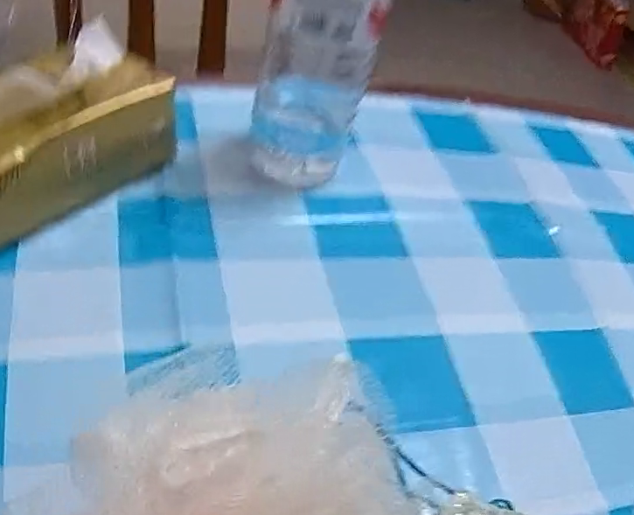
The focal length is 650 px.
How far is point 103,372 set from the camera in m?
0.284

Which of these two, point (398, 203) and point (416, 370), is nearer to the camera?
point (416, 370)

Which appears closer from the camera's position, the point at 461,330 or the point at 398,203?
the point at 461,330

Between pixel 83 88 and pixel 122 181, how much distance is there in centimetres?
6.1

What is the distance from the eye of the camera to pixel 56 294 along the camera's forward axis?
0.312 m

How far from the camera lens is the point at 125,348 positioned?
0.296m

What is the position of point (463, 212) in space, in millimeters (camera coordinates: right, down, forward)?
(97, -32, 426)

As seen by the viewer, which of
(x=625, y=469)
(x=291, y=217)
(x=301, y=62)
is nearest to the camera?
(x=625, y=469)

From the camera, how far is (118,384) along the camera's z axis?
0.922ft

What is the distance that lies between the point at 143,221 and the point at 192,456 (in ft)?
0.776

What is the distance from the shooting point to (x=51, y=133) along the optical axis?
0.322 metres

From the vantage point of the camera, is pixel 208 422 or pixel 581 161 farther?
pixel 581 161

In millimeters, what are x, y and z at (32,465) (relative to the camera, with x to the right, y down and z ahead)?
(-119, 84, 243)

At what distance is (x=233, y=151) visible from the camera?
0.423 meters

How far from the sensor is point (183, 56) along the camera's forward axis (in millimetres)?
1999

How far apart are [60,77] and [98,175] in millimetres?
61

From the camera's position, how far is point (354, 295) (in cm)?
34.9

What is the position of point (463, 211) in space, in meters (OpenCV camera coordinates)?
(0.096, -0.033, 0.426)

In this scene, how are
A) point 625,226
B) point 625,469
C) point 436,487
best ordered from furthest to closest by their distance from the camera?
point 625,226 > point 625,469 > point 436,487

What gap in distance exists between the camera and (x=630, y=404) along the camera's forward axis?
13.21 inches

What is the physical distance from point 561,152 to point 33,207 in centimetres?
40.9

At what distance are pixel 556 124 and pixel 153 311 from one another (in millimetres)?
410

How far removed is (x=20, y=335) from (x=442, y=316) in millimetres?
220
